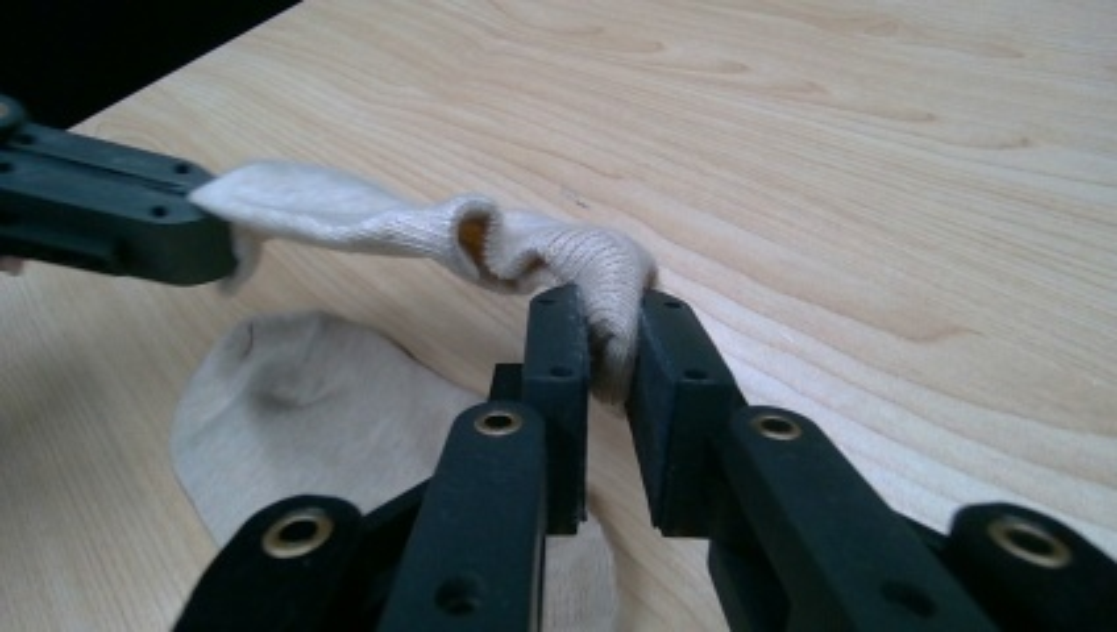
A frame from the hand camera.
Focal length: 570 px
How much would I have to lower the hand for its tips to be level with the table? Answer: 6.2 cm
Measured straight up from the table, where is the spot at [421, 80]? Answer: 0.0 cm
